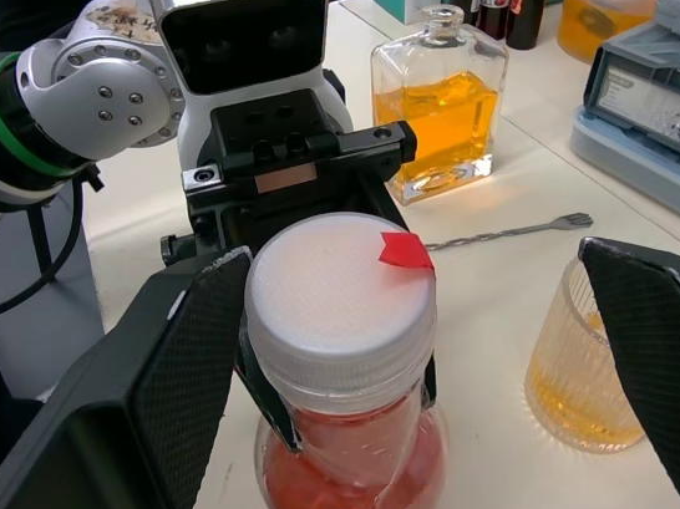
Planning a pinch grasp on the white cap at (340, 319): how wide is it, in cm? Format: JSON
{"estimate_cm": 3.6}
